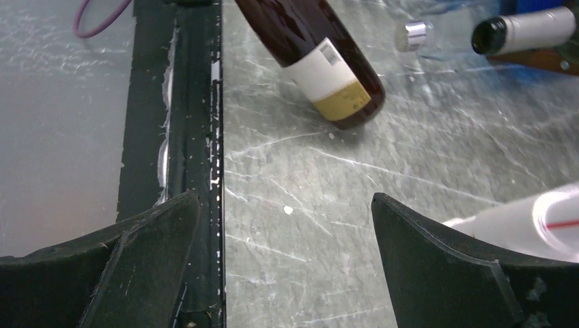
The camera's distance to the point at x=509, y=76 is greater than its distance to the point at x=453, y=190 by 2.2 in.
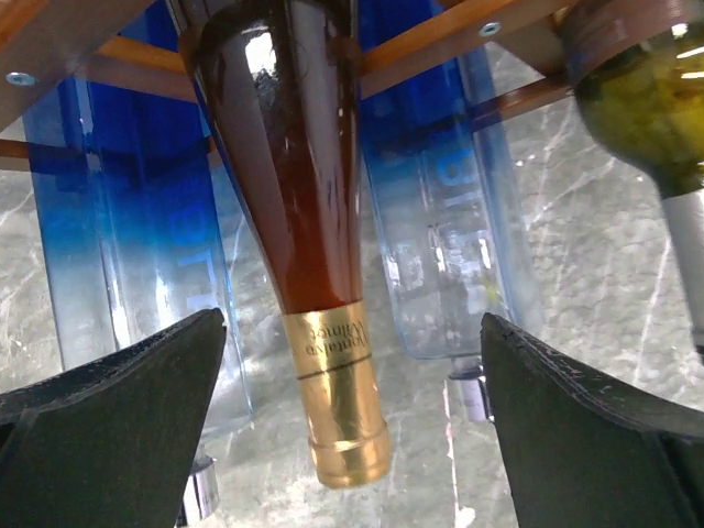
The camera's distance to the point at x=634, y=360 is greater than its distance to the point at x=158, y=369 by 8.7 in.
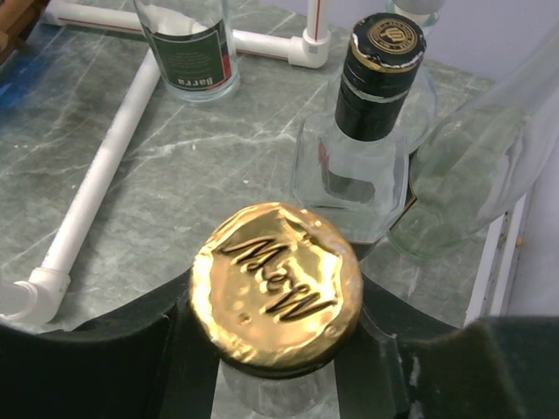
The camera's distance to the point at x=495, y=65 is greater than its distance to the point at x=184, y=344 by 15.4 in.
